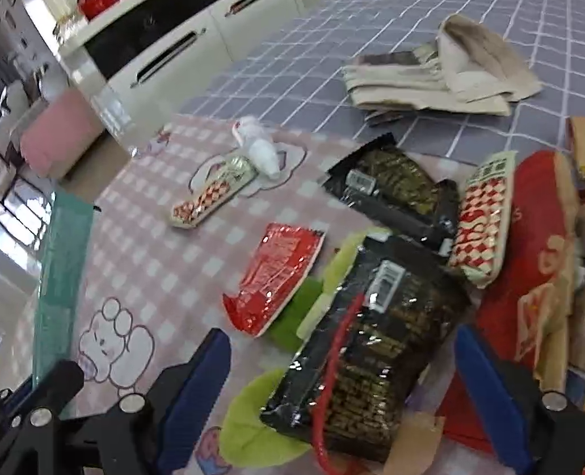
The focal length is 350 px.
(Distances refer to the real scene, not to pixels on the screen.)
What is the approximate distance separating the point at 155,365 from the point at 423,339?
14.9 centimetres

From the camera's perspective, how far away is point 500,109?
188 millimetres

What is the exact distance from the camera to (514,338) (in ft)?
0.337

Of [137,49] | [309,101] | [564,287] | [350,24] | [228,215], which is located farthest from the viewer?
[137,49]

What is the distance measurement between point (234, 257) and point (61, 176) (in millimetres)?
2726

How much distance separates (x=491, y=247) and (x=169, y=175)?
0.854 ft

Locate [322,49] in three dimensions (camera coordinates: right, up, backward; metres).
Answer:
(0.027, 0.207, -0.343)

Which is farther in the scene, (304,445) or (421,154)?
(421,154)

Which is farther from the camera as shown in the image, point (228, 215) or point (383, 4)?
point (383, 4)

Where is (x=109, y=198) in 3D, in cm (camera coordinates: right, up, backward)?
(-18.3, 3.8, -31.3)

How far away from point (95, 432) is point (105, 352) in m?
0.166

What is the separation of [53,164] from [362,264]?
2.792m

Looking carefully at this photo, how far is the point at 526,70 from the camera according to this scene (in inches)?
7.69

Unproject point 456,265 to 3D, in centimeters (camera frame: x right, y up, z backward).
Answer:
(7.0, -1.2, -13.8)

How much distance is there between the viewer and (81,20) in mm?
779

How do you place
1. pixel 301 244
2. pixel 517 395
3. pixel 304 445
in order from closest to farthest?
1. pixel 517 395
2. pixel 304 445
3. pixel 301 244

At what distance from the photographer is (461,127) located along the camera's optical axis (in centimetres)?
20.4

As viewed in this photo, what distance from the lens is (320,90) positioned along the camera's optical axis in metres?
0.288

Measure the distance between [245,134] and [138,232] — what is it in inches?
4.56

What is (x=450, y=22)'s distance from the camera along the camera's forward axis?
21.1cm

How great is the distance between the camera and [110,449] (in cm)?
5.7

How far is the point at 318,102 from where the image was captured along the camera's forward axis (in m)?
0.277

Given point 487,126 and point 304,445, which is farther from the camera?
point 487,126
